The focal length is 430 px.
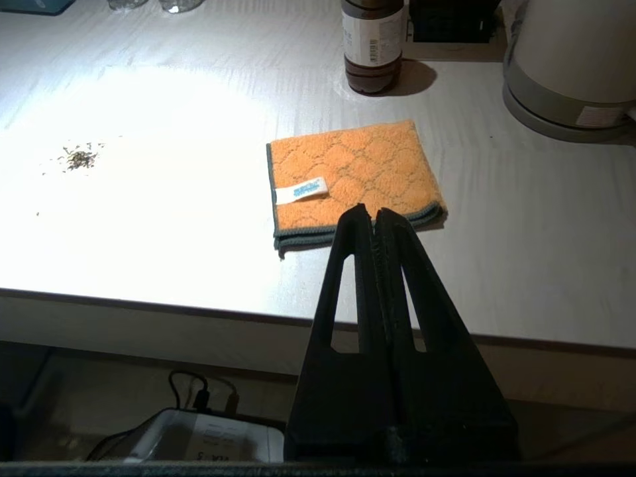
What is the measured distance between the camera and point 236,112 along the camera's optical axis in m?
0.493

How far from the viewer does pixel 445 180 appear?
1.327ft

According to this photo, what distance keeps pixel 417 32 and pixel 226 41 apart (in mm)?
249

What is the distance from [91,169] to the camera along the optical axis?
18.41 inches

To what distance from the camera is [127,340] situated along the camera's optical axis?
461 mm

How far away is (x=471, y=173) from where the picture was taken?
406mm

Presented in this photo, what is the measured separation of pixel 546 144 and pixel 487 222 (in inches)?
4.63

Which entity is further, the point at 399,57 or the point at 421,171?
the point at 399,57

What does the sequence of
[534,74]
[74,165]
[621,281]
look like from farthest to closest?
[74,165] → [534,74] → [621,281]

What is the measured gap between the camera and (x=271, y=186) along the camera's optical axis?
1.342 feet

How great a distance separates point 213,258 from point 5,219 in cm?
22.8

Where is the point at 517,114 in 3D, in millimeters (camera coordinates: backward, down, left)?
(-432, -130, -208)

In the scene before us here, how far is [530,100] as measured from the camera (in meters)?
0.410

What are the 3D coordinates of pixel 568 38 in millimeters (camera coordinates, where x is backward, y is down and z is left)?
(-346, -169, -212)

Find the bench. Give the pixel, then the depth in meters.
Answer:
(580, 265), 0.339 meters

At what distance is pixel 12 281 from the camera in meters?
0.401

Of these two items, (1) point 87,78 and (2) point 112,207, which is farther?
(1) point 87,78

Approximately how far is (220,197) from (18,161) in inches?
9.76
